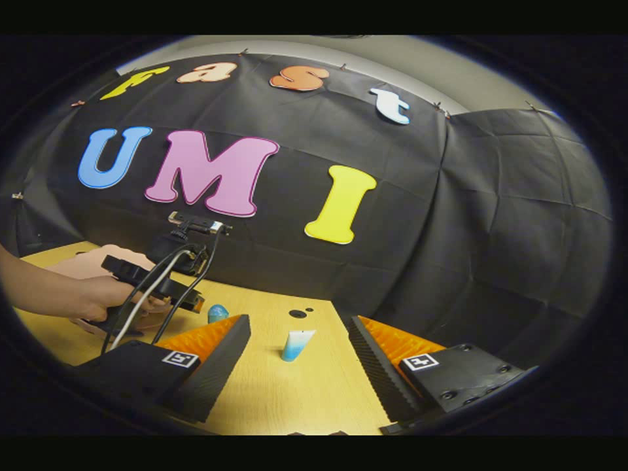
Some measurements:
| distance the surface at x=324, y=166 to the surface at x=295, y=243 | 27.5 centimeters |
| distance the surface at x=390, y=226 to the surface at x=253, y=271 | 48.2 centimeters |
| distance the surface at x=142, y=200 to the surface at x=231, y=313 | 51.5 centimeters |
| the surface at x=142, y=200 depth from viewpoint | 44.3 centimeters |
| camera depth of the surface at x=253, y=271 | 59.9 centimeters |
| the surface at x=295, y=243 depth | 59.3 centimeters |
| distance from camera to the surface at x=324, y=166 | 54.3 centimeters |
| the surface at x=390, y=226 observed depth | 64.1 centimeters |
